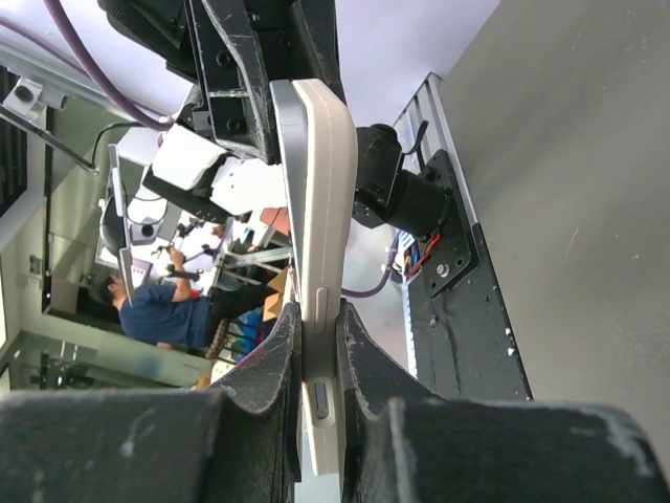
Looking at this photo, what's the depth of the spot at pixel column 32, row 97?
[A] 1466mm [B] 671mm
[B] 671mm
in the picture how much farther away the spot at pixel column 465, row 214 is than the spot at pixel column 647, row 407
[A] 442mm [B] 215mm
[B] 215mm
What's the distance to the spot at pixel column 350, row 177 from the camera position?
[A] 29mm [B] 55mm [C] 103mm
[C] 103mm
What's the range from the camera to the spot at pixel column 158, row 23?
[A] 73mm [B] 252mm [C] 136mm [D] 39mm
[B] 252mm
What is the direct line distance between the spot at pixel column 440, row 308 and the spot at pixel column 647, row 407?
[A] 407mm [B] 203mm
[B] 203mm
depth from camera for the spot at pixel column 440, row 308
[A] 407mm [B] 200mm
[A] 407mm
